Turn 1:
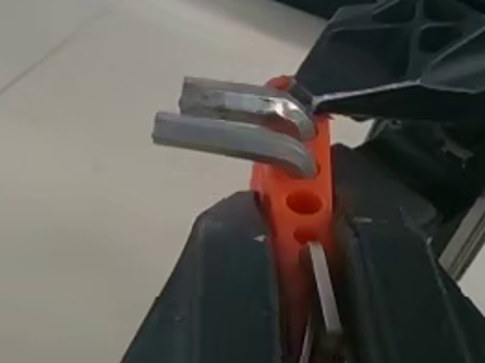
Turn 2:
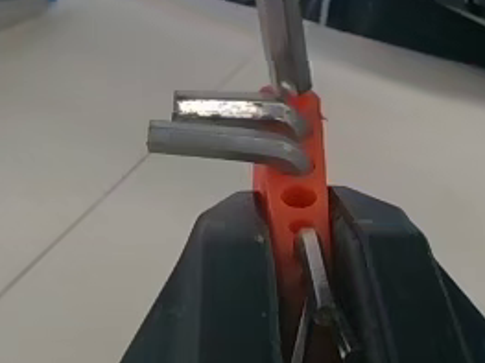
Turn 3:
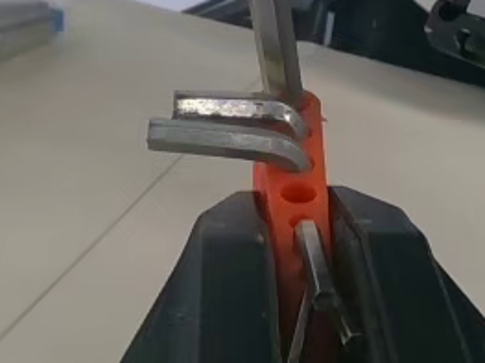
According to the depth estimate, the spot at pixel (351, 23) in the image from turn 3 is 0.790 metres from the camera.
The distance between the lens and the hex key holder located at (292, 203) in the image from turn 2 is 0.090 metres.
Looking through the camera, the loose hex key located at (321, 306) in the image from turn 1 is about 0.073 metres away.
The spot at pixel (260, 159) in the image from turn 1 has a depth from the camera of 0.088 metres.
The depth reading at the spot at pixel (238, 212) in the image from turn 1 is 0.084 metres.
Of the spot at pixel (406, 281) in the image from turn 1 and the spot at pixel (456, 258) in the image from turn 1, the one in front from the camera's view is the spot at pixel (406, 281) in the image from turn 1.
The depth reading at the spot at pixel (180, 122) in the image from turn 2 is 0.090 metres.
